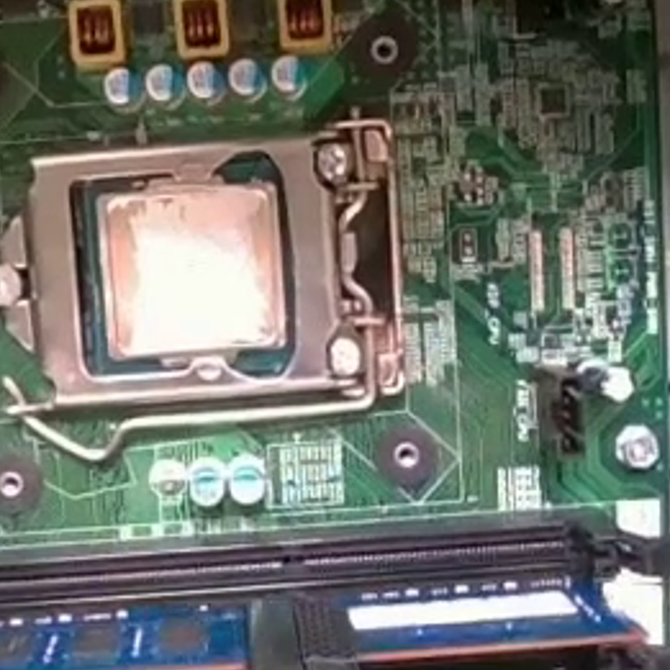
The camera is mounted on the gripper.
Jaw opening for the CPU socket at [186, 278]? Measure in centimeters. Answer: 5.1 centimetres
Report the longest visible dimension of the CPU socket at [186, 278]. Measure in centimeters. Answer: 7.3 centimetres
